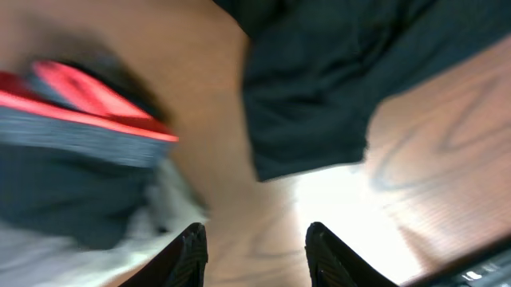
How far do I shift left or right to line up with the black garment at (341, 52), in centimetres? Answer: right: 11
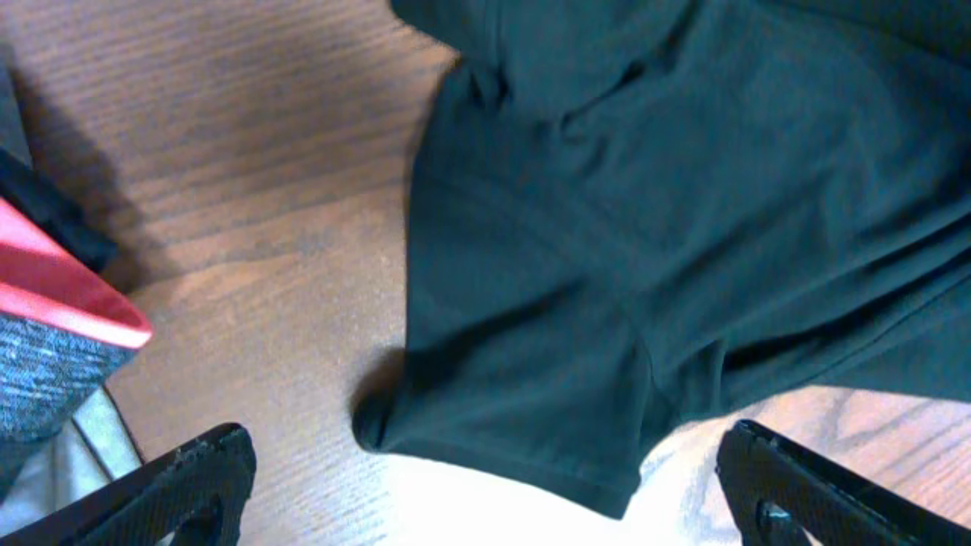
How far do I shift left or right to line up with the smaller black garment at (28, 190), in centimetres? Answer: left: 17
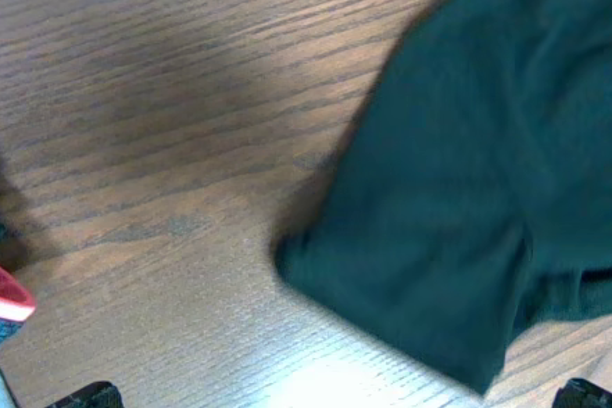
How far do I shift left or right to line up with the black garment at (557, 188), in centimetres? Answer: right: 14
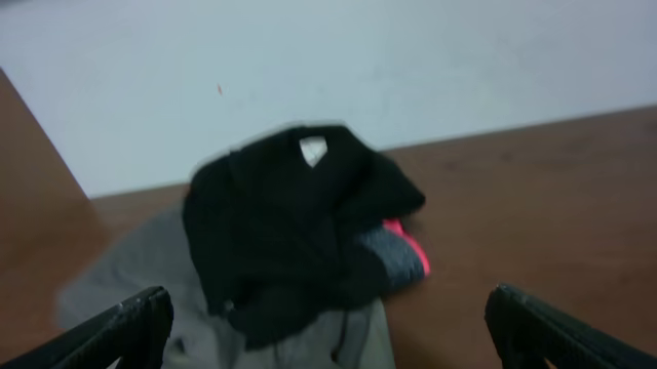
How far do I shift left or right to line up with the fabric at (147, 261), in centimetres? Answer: left: 18
